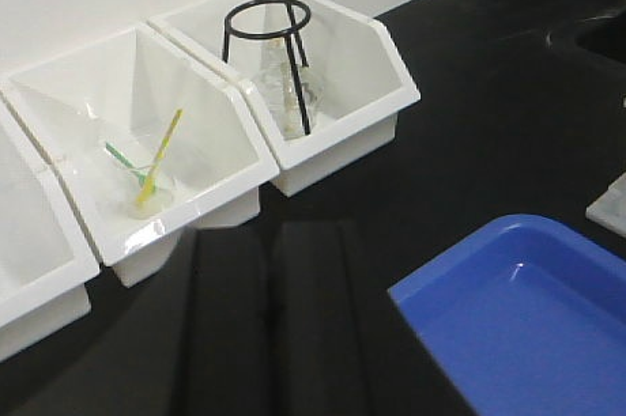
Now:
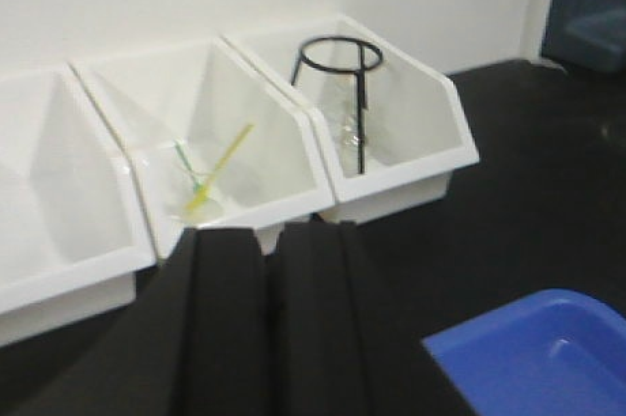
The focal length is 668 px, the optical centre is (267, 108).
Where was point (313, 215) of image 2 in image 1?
[262, 186]
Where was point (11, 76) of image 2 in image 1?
out of view
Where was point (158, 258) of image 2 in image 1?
[103, 266]
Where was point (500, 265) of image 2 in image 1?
[455, 200]
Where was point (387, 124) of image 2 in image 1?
[328, 77]
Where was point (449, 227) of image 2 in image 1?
[403, 170]
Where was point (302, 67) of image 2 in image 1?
[231, 39]
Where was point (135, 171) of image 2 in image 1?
[65, 183]
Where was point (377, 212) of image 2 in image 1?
[329, 169]
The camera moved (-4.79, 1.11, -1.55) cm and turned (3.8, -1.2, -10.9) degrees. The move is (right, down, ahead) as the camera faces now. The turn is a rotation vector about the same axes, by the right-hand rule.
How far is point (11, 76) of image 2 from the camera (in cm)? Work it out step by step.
Same point in image 1: out of view, so can't triangulate
Estimated depth ≈ 62.1 cm
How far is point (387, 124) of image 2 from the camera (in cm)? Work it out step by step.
Same point in image 1: (328, 77)
Lens distortion: small
Without the rotation = (328, 77) rotated by (-3.8, 1.2, 10.9) degrees = (343, 134)
Shift in x = 343 - 387 = -44 px
Pixels from centre = 343 - 267 = 76 px
Depth = (focal length * move right - pixels from centre * move ahead) / shift = (668 * (-4.79) - 76 * (-1.55)) / (-44) = (-3199.72 - (-117.8)) / (-44) = -3081.92 / (-44) = 70.0 cm
